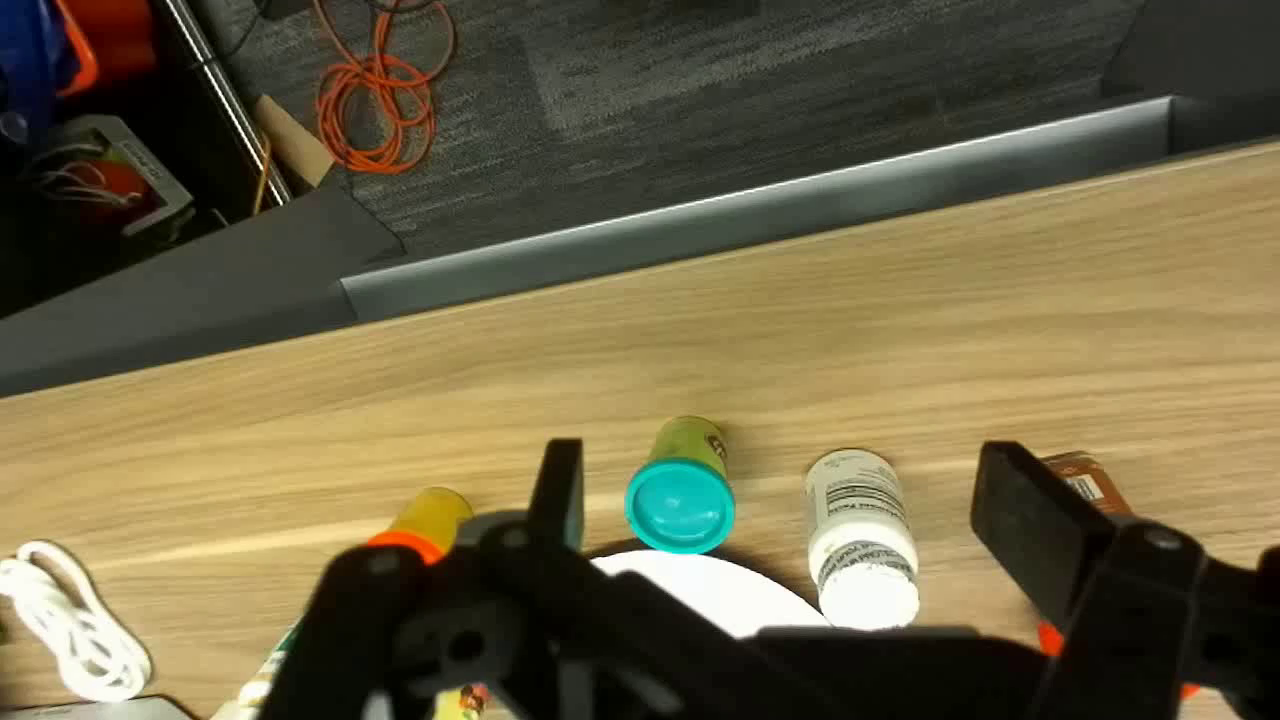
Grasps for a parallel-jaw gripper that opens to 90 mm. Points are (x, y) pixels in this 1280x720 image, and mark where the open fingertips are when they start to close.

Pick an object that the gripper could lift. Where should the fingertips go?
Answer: [[615, 457], [758, 487]]

